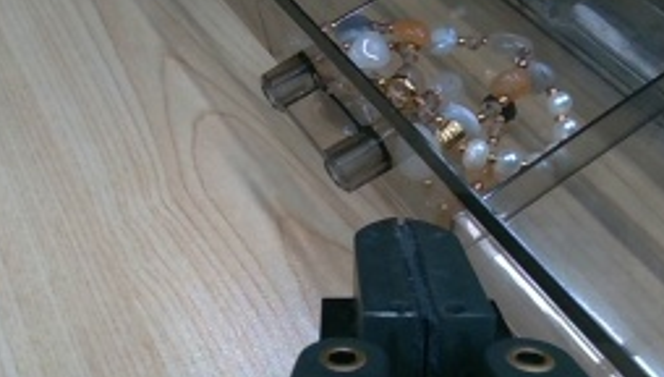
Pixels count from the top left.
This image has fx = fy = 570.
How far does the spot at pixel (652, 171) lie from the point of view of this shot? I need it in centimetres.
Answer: Approximately 15.6 centimetres
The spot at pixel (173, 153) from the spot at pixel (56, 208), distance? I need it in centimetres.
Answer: Approximately 3.2 centimetres
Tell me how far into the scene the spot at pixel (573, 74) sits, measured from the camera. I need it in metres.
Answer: Approximately 0.178 metres
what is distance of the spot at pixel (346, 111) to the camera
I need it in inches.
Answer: Approximately 4.6 inches
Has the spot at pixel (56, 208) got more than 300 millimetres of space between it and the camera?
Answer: No
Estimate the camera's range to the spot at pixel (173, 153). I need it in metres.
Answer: Approximately 0.156 metres
